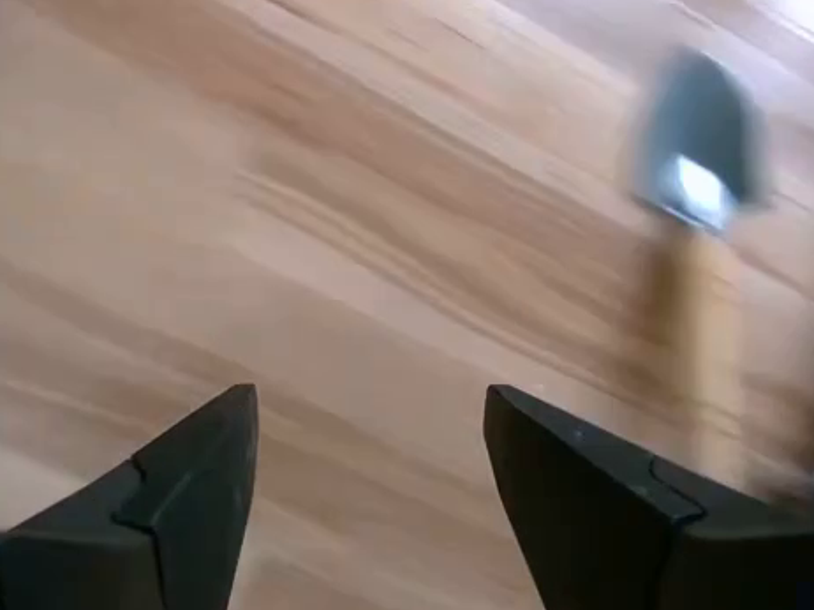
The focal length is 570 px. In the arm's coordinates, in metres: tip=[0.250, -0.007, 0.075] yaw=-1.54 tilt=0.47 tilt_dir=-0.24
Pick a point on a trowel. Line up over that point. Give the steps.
Trowel: at (695, 171)
Going straight down, the gripper lands at: (323, 382)
Error right in the picture ≈ 0.156 m
Error up in the picture ≈ 0.086 m
Picture right, in the arm's axes = (cos(yaw), sin(yaw)) = (cos(-1.54), sin(-1.54)) = (0.031, -1.000)
Picture up, in the arm's axes = (-sin(yaw), cos(yaw)) = (1.000, 0.031)
Move = error right × picture right + error up × picture up = 0.156 × (0.031, -1.000) + 0.086 × (1.000, 0.031) = (0.091, -0.153) m
Goal = tip + move = (0.250, -0.007) + (0.091, -0.153) = (0.341, -0.160) m
Length of the move = √(0.091² + (-0.153)²) = 0.178 m
Already lined up (within 0.02 m)? 0.178 ≥ 0.02, so no
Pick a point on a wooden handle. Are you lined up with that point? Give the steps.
Wooden handle: at (707, 341)
Going straight down, the gripper lands at: (323, 382)
Error right in the picture ≈ 0.158 m
Error up in the picture ≈ 0.016 m
Picture right, in the arm's axes = (cos(yaw), sin(yaw)) = (cos(-1.54), sin(-1.54)) = (0.031, -1.000)
Picture up, in the arm's axes = (-sin(yaw), cos(yaw)) = (1.000, 0.031)
Move = error right × picture right + error up × picture up = 0.158 × (0.031, -1.000) + 0.016 × (1.000, 0.031) = (0.021, -0.158) m
Goal = tip + move = (0.250, -0.007) + (0.021, -0.158) = (0.271, -0.165) m
Length of the move = √(0.021² + (-0.158)²) = 0.159 m
Lined up (within 0.02 m)? 0.159 ≥ 0.02, so no
